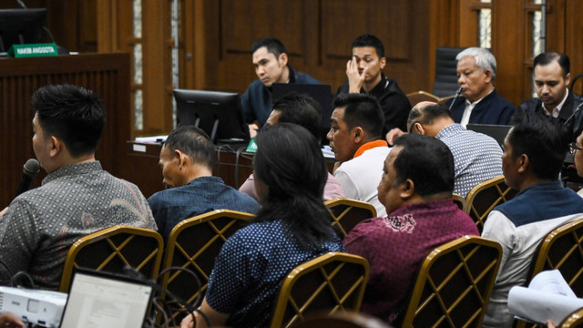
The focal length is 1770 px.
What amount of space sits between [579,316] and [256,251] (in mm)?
888

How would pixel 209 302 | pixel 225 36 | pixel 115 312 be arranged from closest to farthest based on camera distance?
1. pixel 115 312
2. pixel 209 302
3. pixel 225 36

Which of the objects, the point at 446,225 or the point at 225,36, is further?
the point at 225,36

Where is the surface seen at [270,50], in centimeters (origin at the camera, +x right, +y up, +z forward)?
(-14, 74, 1157)

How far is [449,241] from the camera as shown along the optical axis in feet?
14.6

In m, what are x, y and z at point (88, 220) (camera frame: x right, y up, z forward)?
(-0.55, -0.15, 4.78)

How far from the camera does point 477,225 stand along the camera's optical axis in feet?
21.2

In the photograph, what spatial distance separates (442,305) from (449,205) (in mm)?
308

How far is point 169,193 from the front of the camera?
570cm

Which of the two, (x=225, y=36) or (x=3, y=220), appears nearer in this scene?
(x=3, y=220)

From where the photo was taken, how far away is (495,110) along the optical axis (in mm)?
10562

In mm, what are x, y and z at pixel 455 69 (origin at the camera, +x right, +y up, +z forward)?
(1125, 645, 12133)

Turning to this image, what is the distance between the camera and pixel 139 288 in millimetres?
3123

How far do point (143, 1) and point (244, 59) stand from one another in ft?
3.38

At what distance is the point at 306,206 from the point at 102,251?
100 cm

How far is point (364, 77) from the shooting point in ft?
35.6

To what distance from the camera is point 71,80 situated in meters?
10.1

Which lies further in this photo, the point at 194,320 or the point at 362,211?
the point at 362,211

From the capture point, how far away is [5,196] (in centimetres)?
968

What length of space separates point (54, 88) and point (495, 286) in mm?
1351

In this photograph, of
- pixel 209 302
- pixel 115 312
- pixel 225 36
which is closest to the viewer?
pixel 115 312

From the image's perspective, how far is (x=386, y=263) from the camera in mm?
4332

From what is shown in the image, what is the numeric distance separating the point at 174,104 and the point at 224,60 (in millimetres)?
592
